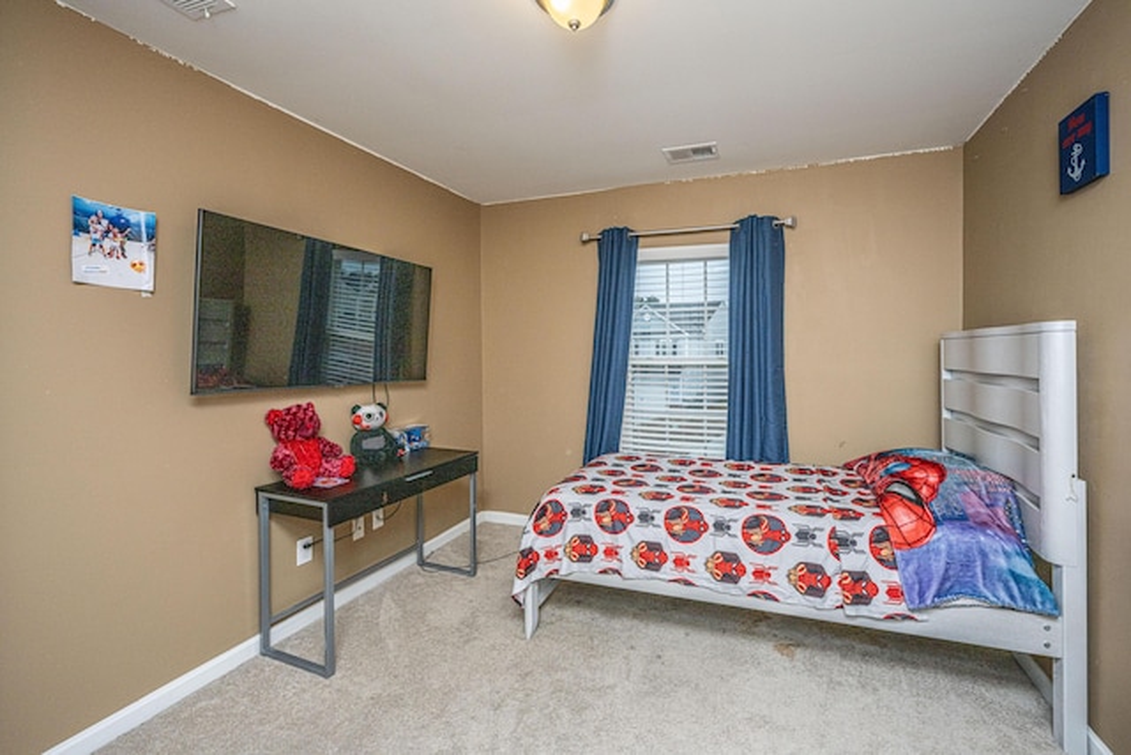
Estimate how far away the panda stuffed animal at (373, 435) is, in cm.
282.2
